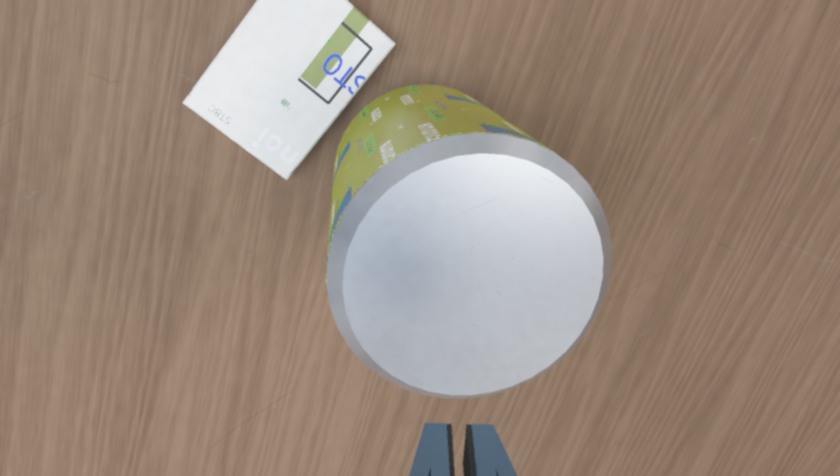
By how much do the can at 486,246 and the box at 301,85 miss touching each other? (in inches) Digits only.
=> 0.2
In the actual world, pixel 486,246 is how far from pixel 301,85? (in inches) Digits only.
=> 4.5
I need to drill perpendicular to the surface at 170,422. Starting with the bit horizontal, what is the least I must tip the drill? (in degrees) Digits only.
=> 90
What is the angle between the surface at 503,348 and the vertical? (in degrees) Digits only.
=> 90
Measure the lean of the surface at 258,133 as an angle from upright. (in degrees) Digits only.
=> 90
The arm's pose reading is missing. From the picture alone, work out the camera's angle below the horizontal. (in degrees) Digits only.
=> 68
